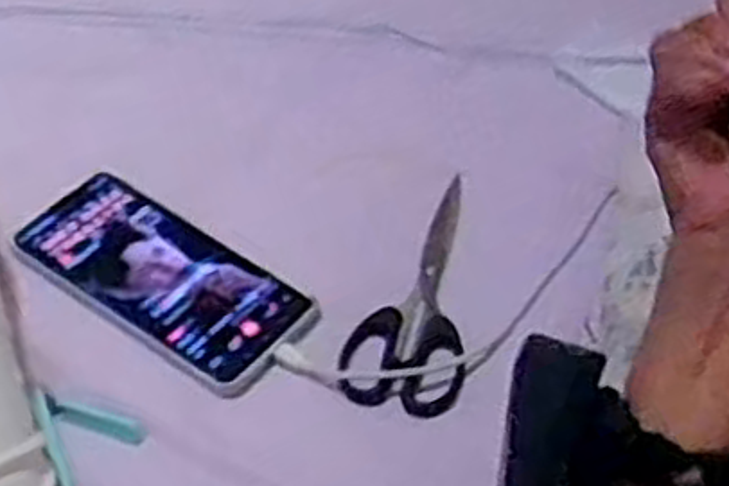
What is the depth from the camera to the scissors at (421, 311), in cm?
65.6
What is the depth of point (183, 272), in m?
0.643
